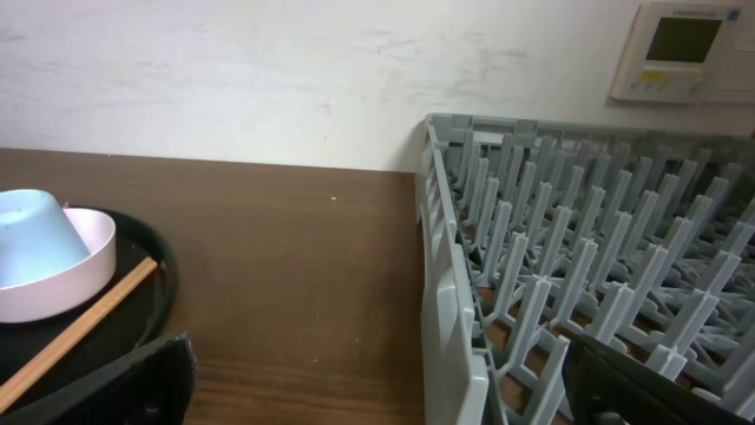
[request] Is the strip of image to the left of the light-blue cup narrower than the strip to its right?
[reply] yes
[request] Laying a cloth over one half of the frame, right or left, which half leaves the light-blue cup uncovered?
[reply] right
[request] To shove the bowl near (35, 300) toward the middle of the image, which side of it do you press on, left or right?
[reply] left
